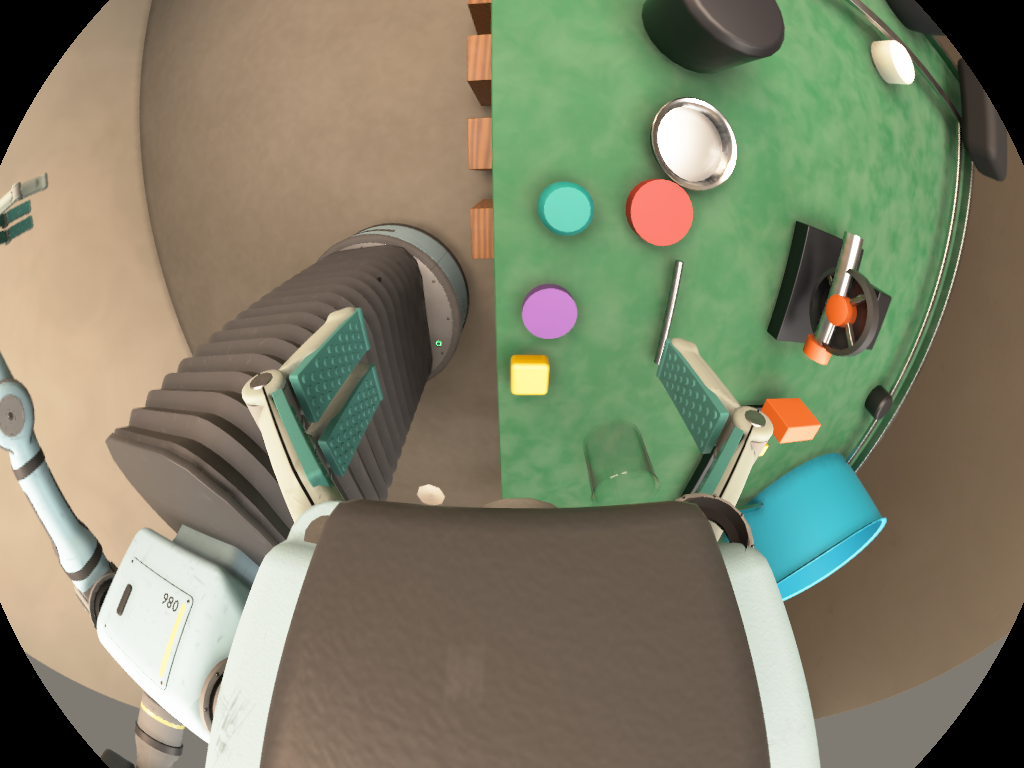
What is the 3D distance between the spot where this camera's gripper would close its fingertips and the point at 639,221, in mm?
249

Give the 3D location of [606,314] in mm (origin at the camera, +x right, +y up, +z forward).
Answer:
(108, 80, 369)

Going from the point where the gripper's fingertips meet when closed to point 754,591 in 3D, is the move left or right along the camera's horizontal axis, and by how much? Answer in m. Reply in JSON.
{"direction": "right", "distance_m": 0.032}

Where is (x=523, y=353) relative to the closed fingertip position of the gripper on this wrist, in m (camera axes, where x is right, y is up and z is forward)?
(0.012, 0.025, 0.269)

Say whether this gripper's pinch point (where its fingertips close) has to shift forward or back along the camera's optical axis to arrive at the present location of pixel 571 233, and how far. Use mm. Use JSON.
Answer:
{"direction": "forward", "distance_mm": 163}

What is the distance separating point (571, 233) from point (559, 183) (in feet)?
0.165

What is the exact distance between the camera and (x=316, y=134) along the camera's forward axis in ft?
2.440

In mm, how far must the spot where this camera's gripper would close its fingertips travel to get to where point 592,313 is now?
262

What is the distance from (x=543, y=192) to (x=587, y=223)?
0.051 meters

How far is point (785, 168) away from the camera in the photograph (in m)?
0.241

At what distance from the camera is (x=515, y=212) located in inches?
12.01

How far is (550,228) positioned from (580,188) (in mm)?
49

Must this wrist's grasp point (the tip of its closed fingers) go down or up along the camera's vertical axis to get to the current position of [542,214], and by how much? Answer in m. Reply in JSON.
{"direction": "up", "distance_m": 0.146}

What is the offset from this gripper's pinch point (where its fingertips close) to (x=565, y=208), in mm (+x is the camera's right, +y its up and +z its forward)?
(48, 150, 146)

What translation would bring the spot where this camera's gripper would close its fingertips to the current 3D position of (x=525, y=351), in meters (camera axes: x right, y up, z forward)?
(0.014, 0.027, 0.268)

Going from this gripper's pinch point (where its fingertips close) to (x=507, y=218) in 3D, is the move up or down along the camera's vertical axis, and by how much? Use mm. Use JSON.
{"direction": "up", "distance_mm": 154}

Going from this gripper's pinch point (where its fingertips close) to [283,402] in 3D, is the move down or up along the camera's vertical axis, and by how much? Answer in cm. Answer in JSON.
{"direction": "down", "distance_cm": 1.7}

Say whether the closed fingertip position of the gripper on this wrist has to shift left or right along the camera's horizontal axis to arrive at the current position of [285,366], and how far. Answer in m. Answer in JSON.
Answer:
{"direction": "left", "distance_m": 0.070}

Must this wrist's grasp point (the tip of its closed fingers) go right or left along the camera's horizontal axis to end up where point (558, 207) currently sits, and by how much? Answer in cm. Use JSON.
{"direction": "right", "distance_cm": 4.1}

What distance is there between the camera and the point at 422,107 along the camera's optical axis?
0.731m
